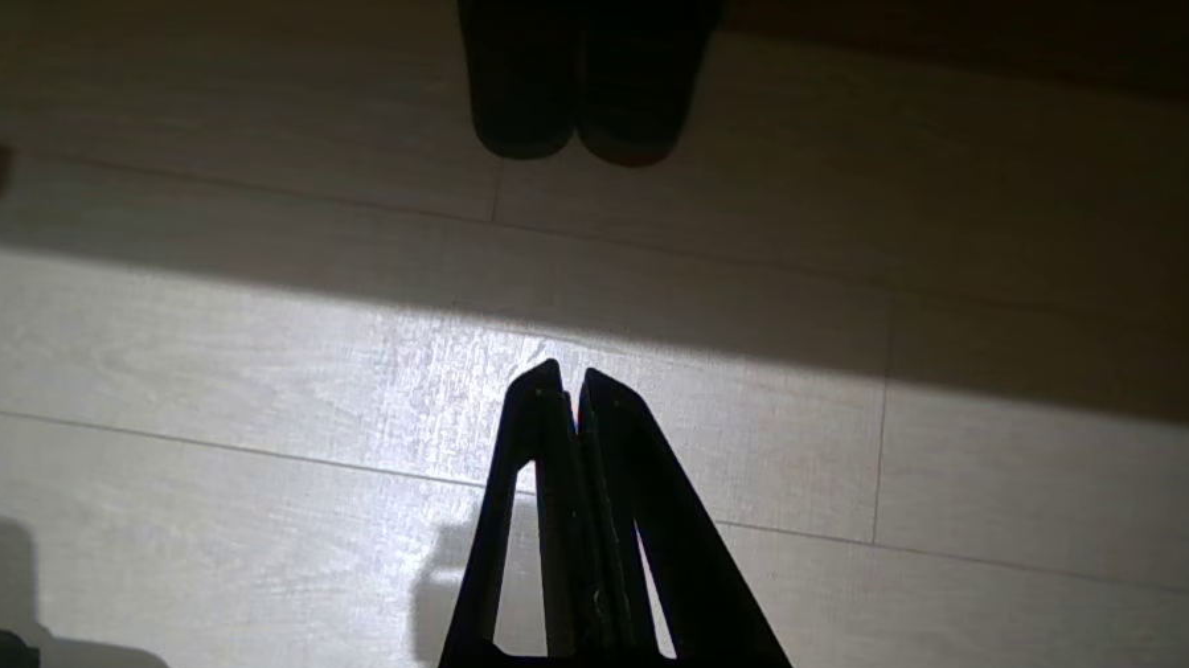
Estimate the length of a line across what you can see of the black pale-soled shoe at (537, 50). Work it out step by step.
True size ~ 8.5 cm
Endpoints: (466, 52), (579, 50)
Size in the image = sqrt((579 - 466)**2 + (52 - 50)**2) = 113 px
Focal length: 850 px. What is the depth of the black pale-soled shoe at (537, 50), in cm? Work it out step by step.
Distance = focal length * true size / size in the image = 850 * 8.5 / 113 = 63.9 cm
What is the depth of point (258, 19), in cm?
65.3
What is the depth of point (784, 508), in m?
0.610
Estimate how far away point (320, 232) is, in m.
0.630
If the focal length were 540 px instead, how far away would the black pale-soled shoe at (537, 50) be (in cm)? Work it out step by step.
Distance = focal length * true size / size in the image = 540 * 8.5 / 113 = 40.6 cm
